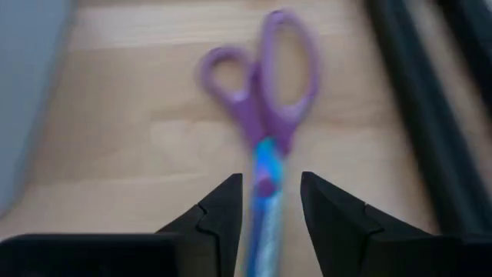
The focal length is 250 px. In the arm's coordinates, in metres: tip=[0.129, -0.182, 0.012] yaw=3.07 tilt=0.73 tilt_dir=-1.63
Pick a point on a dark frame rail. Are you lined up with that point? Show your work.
Dark frame rail: at (416, 115)
Going straight down, the gripper lands at: (267, 191)
Error right in the picture ≈ 0.091 m
Error up in the picture ≈ 0.045 m
Picture right, in the arm's axes = (cos(yaw), sin(yaw)) = (cos(3.07), sin(3.07)) = (-0.997, 0.072)
Picture up, in the arm's axes = (-sin(yaw), cos(yaw)) = (-0.072, -0.997)
Move = error right × picture right + error up × picture up = 0.091 × (-0.997, 0.072) + 0.045 × (-0.072, -0.997) = (-0.094, -0.038) m
New position = tip + move = (0.129, -0.182) + (-0.094, -0.038) = (0.035, -0.220) m
Length of the move = √((-0.094)² + (-0.038)²) = 0.101 m
Lined up (within 0.02 m)? 0.101 ≥ 0.02, so no
